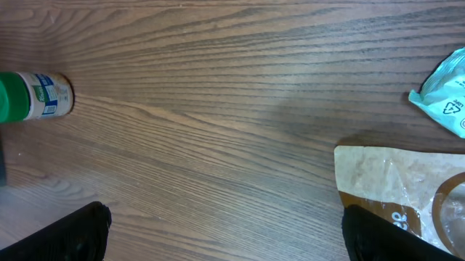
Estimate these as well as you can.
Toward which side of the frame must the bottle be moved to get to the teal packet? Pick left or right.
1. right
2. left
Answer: 1
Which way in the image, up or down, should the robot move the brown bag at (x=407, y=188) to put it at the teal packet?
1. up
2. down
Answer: 1
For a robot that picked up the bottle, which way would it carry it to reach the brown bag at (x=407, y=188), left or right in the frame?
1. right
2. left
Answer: 1
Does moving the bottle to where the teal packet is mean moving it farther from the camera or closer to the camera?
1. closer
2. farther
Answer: 1
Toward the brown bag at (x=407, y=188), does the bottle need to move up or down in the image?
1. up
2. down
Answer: 2
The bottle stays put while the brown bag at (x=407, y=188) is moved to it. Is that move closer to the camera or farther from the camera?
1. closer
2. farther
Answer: 2
